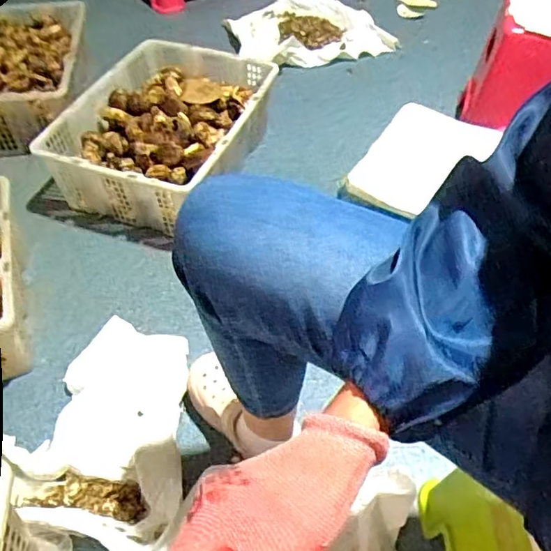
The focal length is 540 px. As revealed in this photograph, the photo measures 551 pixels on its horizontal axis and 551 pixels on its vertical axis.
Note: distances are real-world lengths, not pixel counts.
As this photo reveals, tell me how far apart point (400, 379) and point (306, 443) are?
0.06 metres

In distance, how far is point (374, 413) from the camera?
30.3cm

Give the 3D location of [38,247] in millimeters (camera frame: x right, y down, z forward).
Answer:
(-452, -54, 1025)

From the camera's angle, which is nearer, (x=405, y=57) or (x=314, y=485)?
(x=314, y=485)

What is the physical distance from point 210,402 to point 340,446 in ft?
1.66

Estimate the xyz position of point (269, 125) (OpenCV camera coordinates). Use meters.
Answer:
(-0.014, -0.357, 1.281)

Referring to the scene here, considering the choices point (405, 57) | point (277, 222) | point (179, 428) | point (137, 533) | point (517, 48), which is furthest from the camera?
point (405, 57)

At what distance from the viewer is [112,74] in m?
1.12

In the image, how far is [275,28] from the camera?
156.0cm

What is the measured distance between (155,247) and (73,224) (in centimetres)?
19.2

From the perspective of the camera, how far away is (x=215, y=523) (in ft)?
0.90

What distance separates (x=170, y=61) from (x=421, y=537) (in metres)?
1.07

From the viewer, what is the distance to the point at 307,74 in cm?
142.2

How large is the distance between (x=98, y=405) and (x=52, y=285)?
0.28 meters

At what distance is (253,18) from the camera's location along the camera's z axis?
1494 millimetres

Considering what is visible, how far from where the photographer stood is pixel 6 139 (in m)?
1.20

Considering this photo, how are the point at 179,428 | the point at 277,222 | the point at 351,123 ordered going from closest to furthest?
the point at 277,222 → the point at 179,428 → the point at 351,123

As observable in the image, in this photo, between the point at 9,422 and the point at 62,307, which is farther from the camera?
the point at 62,307

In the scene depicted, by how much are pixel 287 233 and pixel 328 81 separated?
3.696 feet

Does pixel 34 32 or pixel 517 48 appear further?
pixel 34 32

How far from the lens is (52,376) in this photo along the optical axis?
88.1cm

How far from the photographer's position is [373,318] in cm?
32.0

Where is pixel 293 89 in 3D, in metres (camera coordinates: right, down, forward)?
(0.047, -0.474, 1.373)
